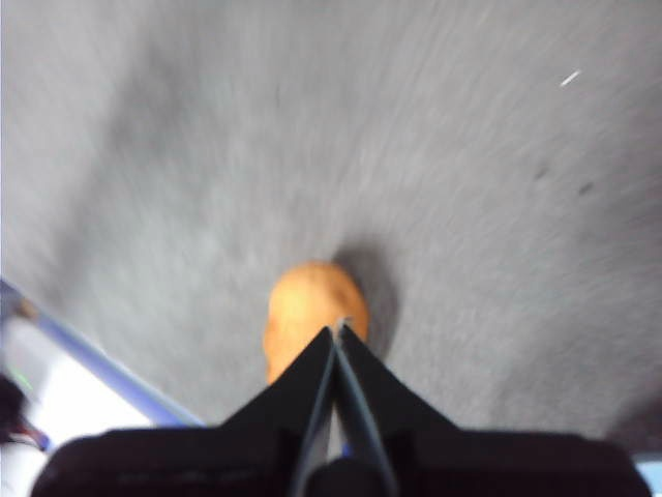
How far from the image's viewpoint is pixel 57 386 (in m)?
0.44

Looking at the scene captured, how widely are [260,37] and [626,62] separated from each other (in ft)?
0.81

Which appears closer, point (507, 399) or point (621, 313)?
point (621, 313)

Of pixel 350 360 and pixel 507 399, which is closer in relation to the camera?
pixel 350 360

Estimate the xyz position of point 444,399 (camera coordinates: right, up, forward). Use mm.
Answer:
(64, -92, 283)

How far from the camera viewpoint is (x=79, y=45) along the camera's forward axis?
446 millimetres

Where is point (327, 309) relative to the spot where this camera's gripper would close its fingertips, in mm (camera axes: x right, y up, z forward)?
(-7, -9, 130)

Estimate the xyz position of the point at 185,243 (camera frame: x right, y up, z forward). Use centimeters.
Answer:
(-12.4, 0.3, 37.8)

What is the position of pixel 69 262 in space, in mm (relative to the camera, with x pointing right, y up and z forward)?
(-251, -14, 438)

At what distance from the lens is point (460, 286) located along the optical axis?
28.2cm

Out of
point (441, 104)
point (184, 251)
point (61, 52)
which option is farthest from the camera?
point (61, 52)

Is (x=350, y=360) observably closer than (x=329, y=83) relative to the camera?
Yes

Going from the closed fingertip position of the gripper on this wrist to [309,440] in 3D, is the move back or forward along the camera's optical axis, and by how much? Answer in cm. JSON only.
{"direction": "back", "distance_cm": 5.1}

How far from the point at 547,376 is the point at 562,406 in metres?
0.02

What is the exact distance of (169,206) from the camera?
1.271ft

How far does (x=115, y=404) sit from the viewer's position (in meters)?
0.41

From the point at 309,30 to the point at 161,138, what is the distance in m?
0.15

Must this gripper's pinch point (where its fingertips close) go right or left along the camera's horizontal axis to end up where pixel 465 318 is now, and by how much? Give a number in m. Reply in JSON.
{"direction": "right", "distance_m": 0.076}

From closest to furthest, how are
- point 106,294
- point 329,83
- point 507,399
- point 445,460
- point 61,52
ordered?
point 445,460 < point 507,399 < point 329,83 < point 106,294 < point 61,52

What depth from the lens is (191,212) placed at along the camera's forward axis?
37.6cm

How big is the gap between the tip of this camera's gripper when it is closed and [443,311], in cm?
16.6

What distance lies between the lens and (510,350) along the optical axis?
0.880ft

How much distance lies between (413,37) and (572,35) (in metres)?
0.09

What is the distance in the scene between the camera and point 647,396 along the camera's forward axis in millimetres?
239

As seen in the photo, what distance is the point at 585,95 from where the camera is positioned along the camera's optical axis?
0.26m

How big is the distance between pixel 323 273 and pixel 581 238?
144 millimetres

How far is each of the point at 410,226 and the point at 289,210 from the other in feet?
0.30
